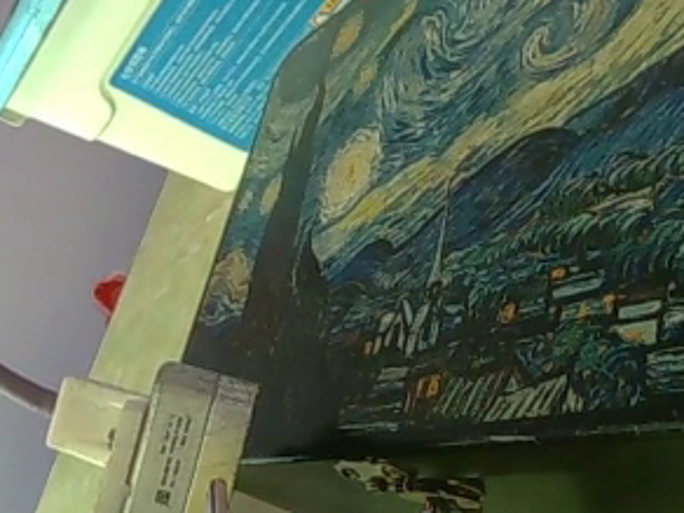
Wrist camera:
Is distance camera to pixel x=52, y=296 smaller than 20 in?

no

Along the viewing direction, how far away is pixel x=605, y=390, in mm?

160

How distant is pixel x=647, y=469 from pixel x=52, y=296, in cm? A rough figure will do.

70

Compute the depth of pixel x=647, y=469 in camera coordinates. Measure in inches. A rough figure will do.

7

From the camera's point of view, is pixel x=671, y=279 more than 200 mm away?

no

